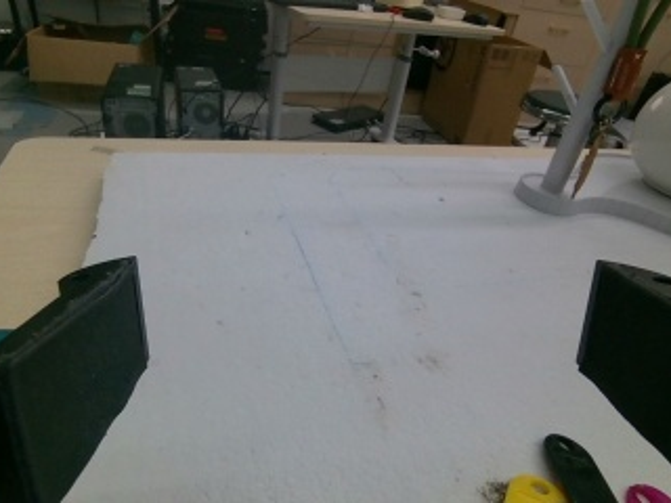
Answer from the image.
The point at x=231, y=327 has a depth from the camera of 24 centimetres.
Measured from the camera, the point at x=636, y=141 is 46 centimetres away.
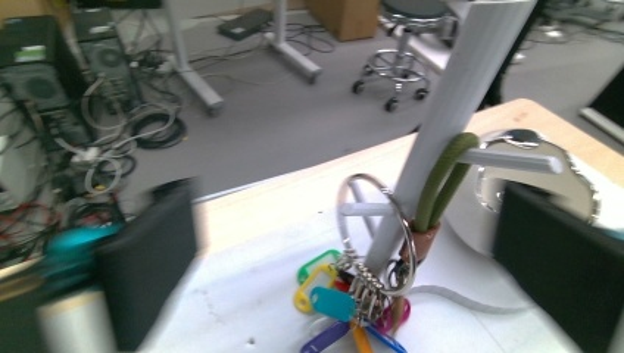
The point at x=233, y=312 has a depth from the camera of 28 centimetres.
Measured from the camera, the point at x=119, y=37 is 125 centimetres away.
